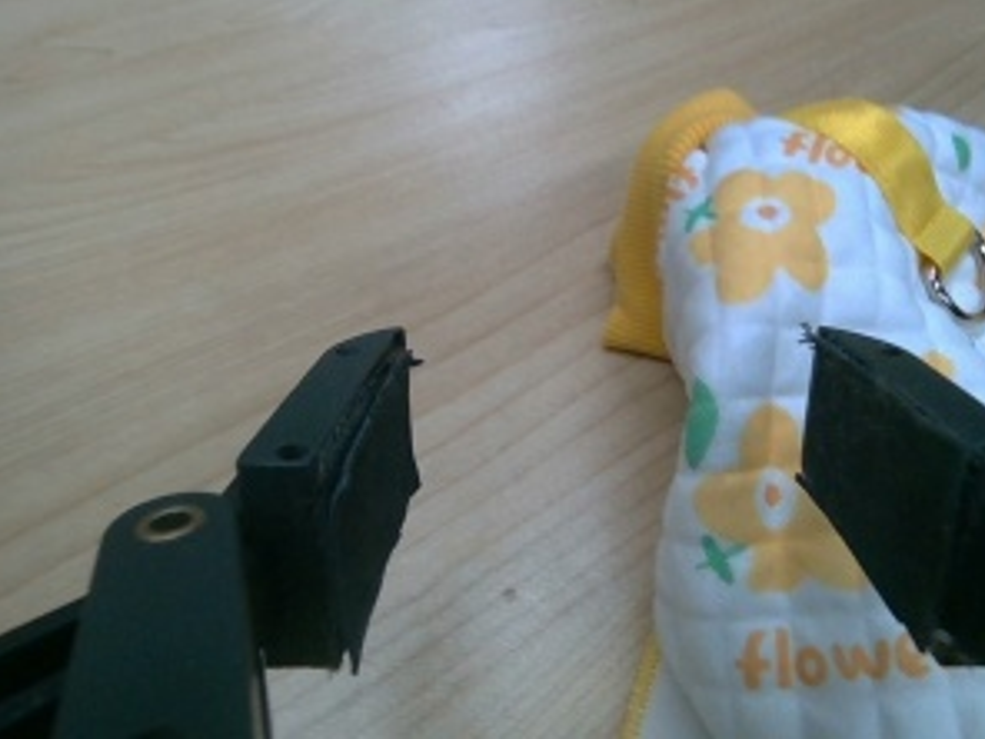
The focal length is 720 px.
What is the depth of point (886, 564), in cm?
7.7
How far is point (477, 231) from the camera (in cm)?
19.9
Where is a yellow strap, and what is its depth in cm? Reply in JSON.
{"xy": [850, 121], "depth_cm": 14.6}
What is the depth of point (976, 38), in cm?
27.3
